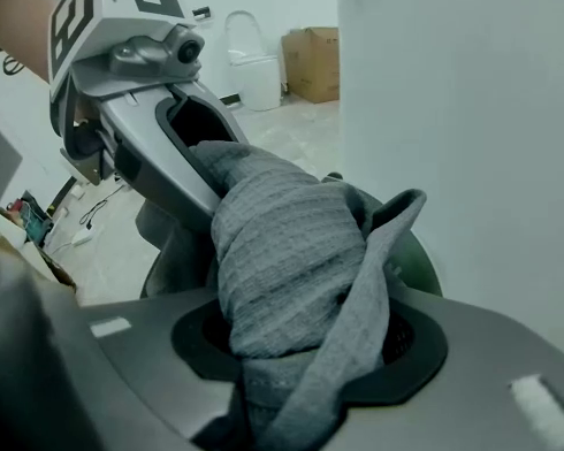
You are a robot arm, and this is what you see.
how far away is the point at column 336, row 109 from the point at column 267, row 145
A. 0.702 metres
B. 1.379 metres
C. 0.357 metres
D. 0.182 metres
A. 0.702 metres
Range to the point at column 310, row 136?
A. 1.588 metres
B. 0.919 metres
B. 0.919 metres
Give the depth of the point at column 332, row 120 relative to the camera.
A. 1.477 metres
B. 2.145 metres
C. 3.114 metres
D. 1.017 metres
D. 1.017 metres
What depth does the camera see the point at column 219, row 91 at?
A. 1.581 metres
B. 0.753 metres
A. 1.581 metres
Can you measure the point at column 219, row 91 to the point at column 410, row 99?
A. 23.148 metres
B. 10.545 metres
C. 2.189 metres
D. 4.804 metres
C. 2.189 metres
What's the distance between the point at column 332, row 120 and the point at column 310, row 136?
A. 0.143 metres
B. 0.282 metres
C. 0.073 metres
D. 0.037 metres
B. 0.282 metres
